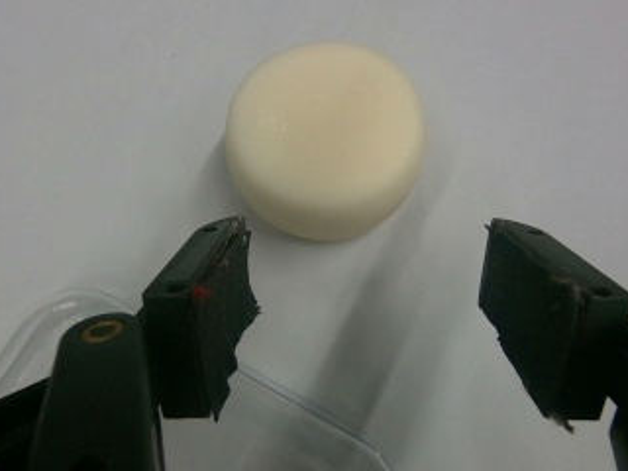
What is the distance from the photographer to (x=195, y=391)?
0.07 metres

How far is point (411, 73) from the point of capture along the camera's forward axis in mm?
179

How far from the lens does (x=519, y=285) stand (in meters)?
0.09

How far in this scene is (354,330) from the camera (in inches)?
5.83

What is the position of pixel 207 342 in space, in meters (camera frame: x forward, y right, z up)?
(0.074, -0.018, -0.018)

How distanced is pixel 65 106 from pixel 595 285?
20.1cm

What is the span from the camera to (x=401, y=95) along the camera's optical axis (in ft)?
0.44

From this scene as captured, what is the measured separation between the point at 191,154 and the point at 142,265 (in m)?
0.05

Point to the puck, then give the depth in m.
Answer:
[324, 138], 0.130 m

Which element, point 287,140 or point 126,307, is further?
point 126,307

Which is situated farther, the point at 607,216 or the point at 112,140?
the point at 112,140

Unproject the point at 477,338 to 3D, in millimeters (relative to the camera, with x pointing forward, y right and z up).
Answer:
(145, 57, -36)

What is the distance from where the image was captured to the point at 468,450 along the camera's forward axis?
13.5 cm

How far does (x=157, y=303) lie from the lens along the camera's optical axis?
0.232ft

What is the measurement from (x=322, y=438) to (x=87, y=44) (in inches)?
7.63

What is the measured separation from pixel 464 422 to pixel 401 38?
15.6 centimetres

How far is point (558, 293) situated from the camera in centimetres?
7.3

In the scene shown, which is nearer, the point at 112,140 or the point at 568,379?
the point at 568,379
